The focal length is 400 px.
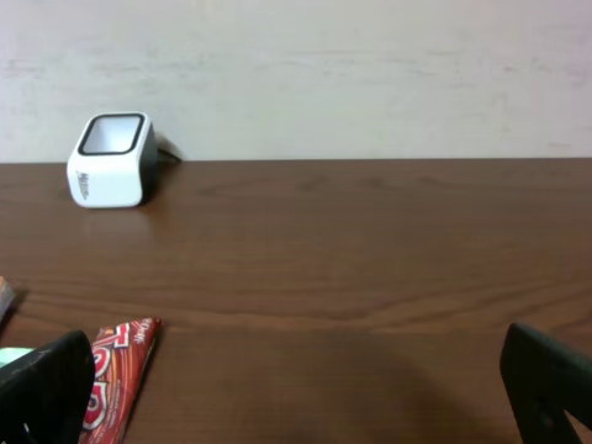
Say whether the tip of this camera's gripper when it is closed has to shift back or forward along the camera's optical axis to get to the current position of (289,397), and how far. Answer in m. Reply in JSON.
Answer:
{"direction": "forward", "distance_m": 0.173}

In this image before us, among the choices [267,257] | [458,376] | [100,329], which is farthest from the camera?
[267,257]

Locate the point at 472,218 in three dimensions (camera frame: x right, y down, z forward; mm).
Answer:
(200, -3, 454)

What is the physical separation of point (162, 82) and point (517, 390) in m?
0.556

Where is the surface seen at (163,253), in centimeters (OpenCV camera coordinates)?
(-13.5, 3.2, 40.7)

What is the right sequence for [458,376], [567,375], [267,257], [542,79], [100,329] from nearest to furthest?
[567,375] < [458,376] < [100,329] < [267,257] < [542,79]

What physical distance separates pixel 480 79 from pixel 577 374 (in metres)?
0.547

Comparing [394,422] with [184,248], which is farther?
[184,248]

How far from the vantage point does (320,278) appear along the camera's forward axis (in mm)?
371

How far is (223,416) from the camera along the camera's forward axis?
0.260 m

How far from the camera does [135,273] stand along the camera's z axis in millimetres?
382

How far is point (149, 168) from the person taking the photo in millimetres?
514

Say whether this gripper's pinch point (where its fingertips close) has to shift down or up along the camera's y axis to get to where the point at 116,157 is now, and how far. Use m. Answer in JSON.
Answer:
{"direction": "up", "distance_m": 0.109}

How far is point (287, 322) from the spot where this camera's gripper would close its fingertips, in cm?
23.5

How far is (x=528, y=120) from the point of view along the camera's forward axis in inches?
22.13

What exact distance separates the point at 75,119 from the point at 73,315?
0.353 m

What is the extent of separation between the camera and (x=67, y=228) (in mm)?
451

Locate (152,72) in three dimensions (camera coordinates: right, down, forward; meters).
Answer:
(-0.194, -0.202, 0.534)

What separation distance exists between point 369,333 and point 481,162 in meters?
0.384

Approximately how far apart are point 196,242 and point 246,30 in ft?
0.924

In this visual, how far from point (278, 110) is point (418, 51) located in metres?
0.200

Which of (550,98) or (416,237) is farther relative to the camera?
(550,98)

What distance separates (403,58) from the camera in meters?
0.521

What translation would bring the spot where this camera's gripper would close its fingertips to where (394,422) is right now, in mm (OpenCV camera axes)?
(63, 92, 158)

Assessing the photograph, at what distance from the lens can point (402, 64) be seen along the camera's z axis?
0.525m

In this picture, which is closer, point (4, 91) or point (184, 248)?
point (184, 248)

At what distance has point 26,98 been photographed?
0.556 metres
